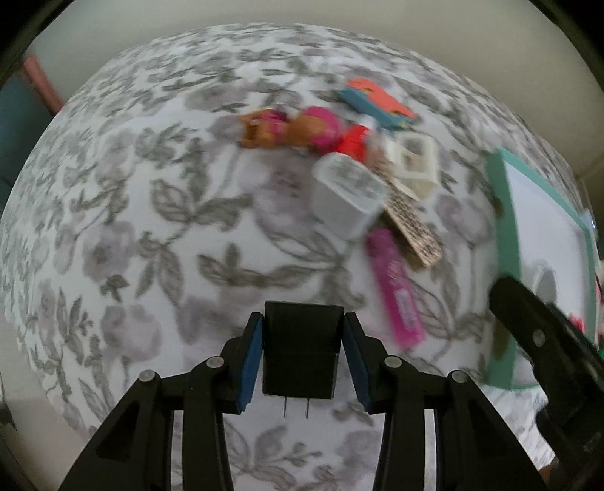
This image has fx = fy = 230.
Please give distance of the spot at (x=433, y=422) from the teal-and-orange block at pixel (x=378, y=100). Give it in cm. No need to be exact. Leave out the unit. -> 28
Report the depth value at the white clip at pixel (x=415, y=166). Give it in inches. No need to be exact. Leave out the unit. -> 6
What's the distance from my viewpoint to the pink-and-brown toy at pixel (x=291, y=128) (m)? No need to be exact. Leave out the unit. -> 0.15
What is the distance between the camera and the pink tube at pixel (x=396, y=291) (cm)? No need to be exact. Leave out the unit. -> 14
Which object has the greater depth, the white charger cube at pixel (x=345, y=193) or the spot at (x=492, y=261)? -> spot at (x=492, y=261)
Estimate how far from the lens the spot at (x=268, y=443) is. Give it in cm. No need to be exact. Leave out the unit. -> 12
